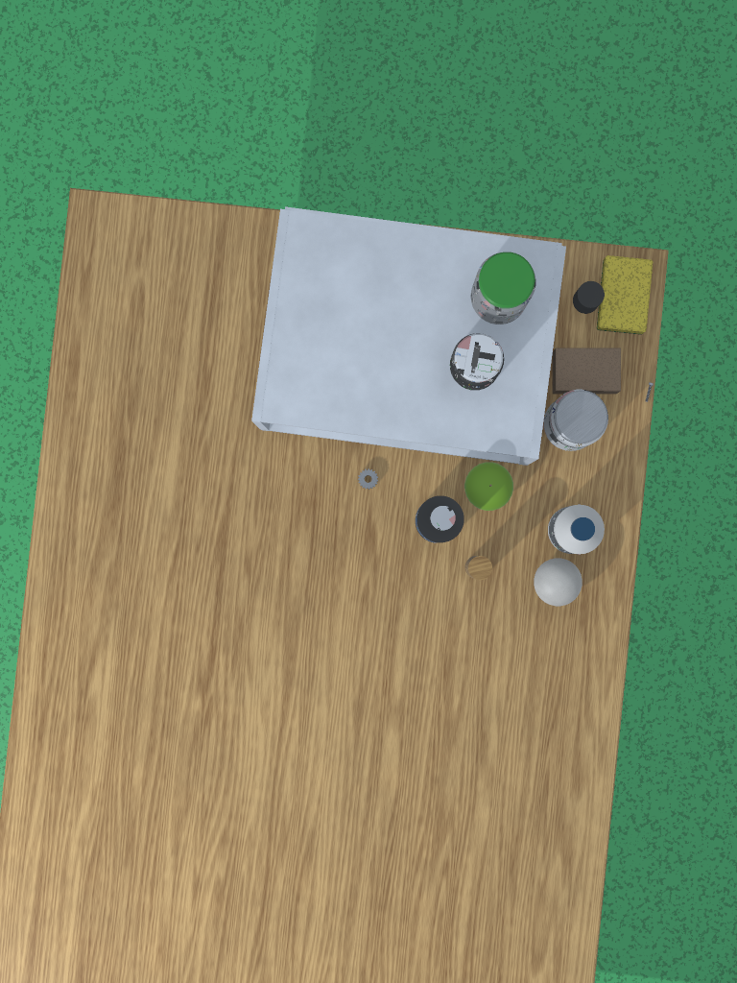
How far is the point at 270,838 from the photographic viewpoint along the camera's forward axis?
236.3cm

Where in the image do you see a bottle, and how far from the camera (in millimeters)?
[439,519], 2145 millimeters

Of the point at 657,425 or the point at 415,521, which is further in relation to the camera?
the point at 657,425

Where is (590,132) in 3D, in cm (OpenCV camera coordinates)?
(38.7, -62.4, 305.7)

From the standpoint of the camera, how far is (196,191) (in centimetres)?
305.9

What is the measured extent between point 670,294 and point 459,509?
3.233 ft

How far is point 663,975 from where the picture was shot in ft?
9.874

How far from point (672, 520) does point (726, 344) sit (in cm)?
32.1

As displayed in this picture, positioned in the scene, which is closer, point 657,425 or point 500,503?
point 500,503

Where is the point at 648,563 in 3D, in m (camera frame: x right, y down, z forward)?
(0.483, 0.125, 3.032)

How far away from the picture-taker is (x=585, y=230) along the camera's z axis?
120.15 inches

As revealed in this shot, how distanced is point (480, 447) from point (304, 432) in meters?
0.281

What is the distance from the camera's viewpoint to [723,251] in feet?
10.003

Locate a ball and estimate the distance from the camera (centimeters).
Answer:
(558, 582), 230.8 centimeters

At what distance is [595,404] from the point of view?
2.248m

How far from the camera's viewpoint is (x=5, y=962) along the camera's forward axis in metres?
2.361

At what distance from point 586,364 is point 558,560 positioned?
0.861 ft

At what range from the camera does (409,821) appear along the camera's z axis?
2.363m

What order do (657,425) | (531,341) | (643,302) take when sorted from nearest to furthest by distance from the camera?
(531,341), (643,302), (657,425)
